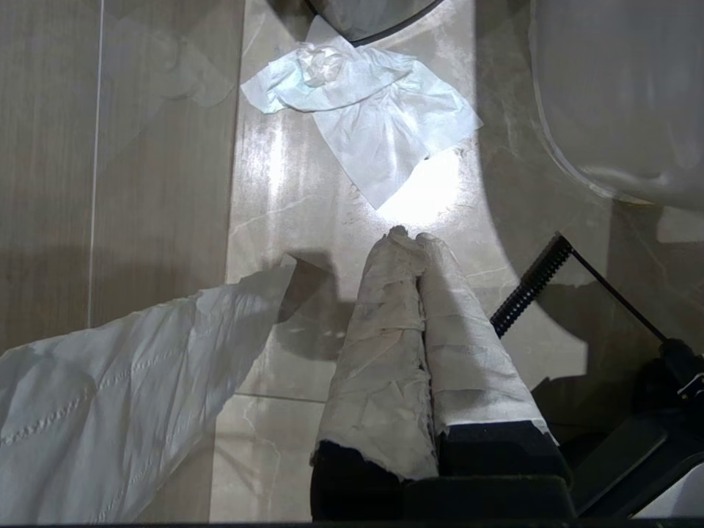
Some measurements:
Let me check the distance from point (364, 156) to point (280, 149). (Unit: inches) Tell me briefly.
Approximately 4 inches.

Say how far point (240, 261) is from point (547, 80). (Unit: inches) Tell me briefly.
It's about 17 inches.

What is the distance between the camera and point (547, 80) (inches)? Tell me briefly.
That's 21 inches.

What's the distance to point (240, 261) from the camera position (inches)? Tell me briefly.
Its depth is about 24 inches.

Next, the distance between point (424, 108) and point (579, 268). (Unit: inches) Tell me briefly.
Best guess: 11 inches.

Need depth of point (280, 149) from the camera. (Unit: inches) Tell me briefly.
I'd estimate 23 inches.

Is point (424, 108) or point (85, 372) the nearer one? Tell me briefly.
Point (85, 372) is in front.

